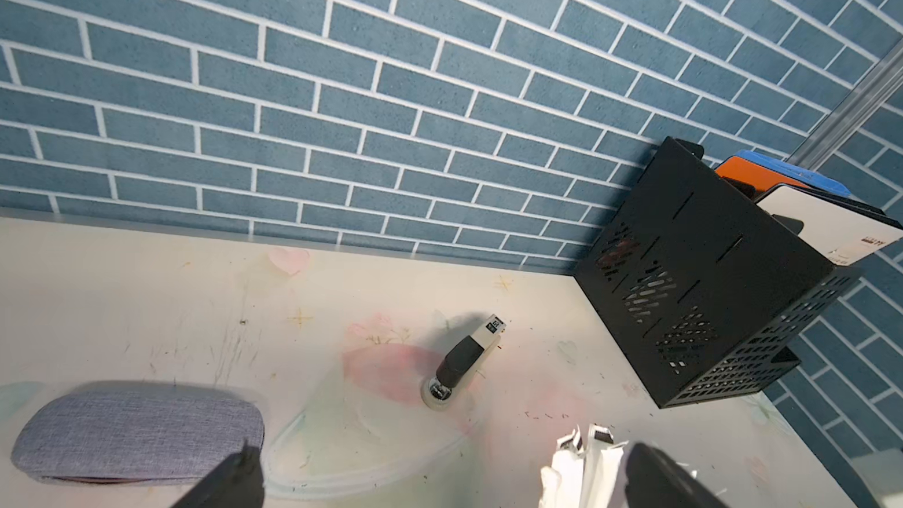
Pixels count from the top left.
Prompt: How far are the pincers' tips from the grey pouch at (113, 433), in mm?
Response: 335mm

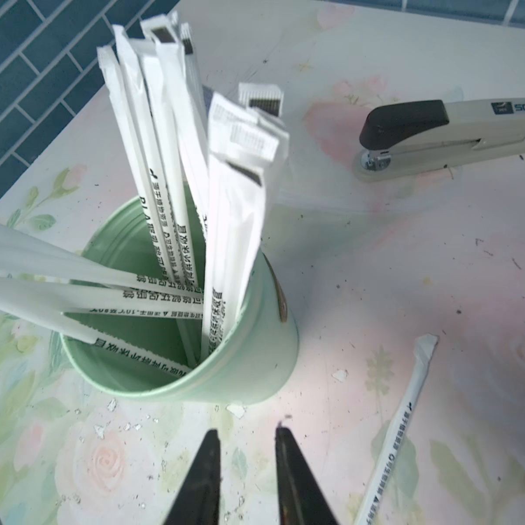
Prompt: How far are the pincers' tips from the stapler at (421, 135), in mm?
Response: 282mm

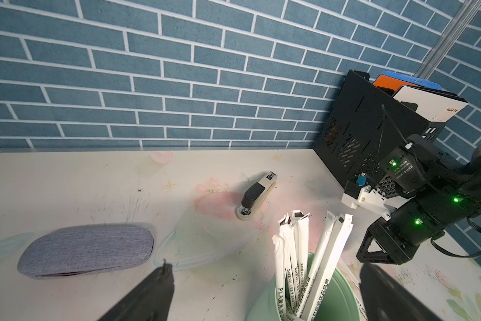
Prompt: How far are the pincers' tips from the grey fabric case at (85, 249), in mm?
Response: 357mm

